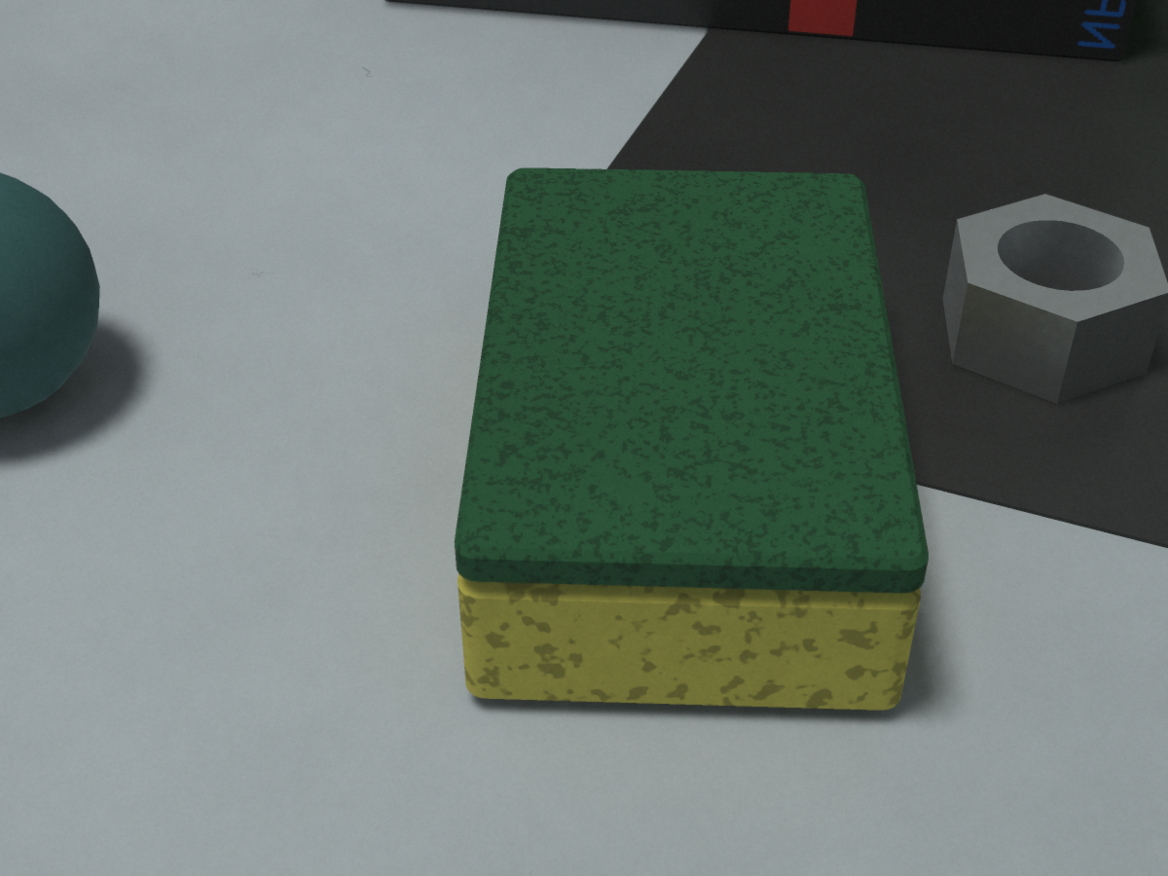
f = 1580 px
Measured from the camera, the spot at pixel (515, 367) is 21.9 cm away.
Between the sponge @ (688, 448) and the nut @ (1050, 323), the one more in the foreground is the sponge.
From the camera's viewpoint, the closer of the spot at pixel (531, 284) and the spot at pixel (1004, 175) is the spot at pixel (531, 284).
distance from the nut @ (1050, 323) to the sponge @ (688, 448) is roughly 7.7 cm
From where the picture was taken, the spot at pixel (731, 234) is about 24.4 cm away.
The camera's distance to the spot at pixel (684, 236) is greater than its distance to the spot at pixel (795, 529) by 4.8 cm.
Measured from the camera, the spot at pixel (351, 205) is 30.5 cm away.
